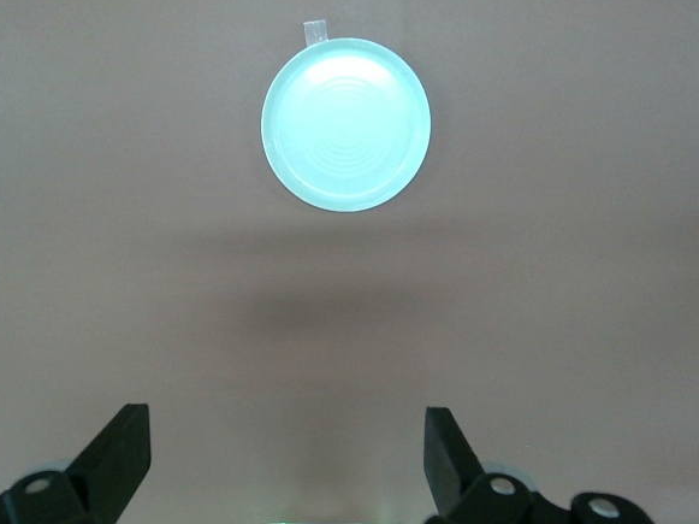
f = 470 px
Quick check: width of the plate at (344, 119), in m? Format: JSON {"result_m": 0.185}
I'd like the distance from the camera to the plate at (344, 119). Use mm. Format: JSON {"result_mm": 514}
